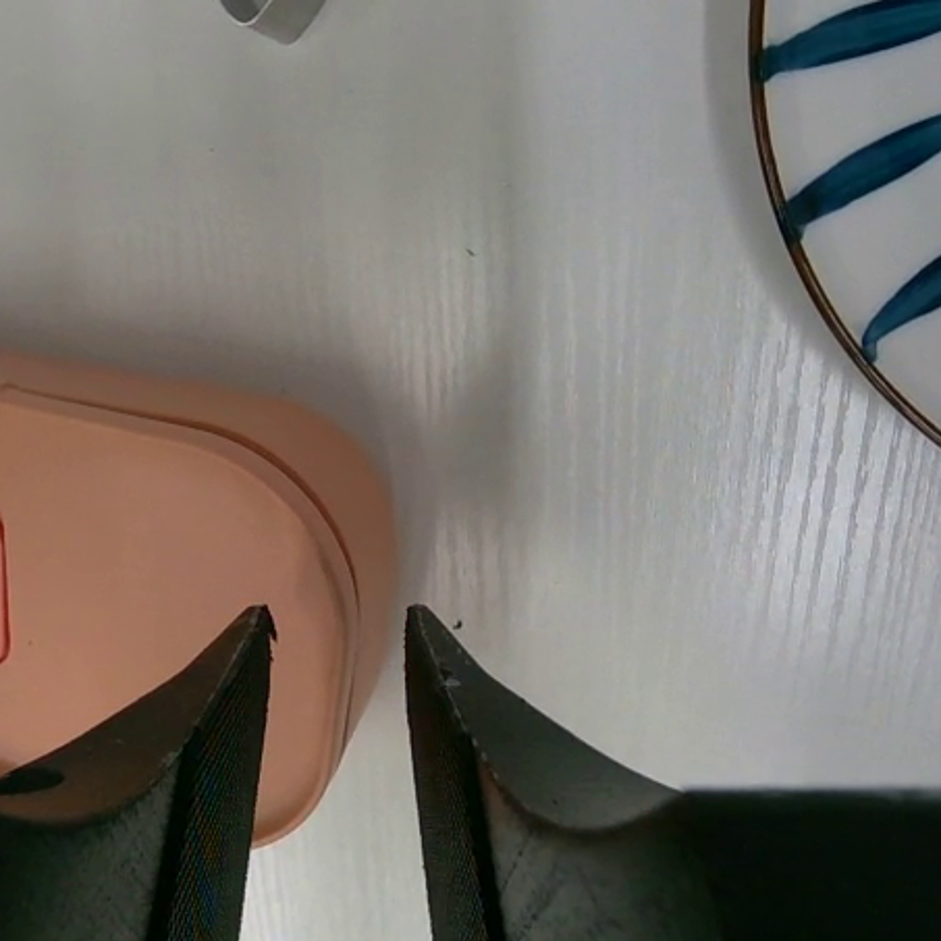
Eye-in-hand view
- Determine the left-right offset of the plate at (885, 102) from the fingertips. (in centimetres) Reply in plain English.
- For the plate at (885, 102): 10.0 cm to the right.
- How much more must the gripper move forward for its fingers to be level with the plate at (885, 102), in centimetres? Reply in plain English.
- Around 6.8 cm to go.
